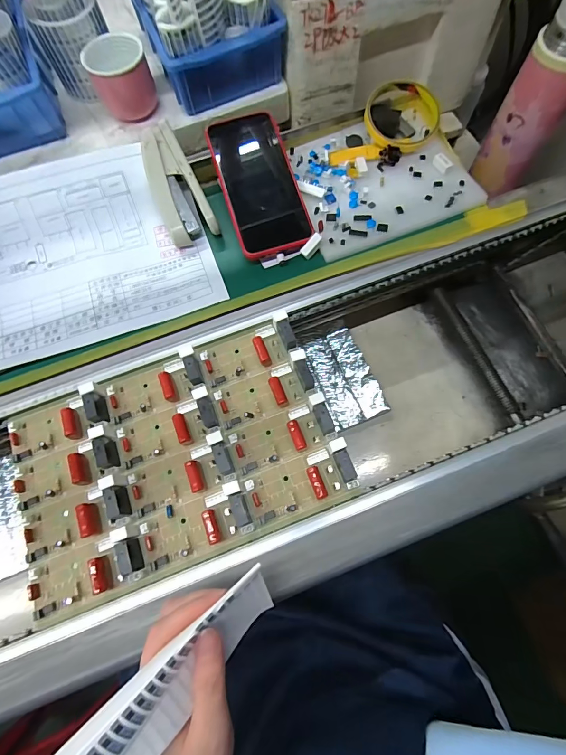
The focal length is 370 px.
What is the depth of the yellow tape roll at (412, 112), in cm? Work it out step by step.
Opposite edges: (363, 117), (440, 117)
Actual size ≈ 8.6 cm
Size in pixels = 440 − 363 = 77 px
Distance = focal length × actual size / size in pixels = 370 × 8.6 / 77 = 41.3 cm
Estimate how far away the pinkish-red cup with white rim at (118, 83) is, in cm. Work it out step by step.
Opposite edges: (105, 33), (134, 123)
Actual size ≈ 10.0 cm
Size in pixels = √((134 − 105)² + (123 − 33)²) = 95 px
Distance = focal length × actual size / size in pixels = 370 × 10.0 / 95 = 38.9 cm
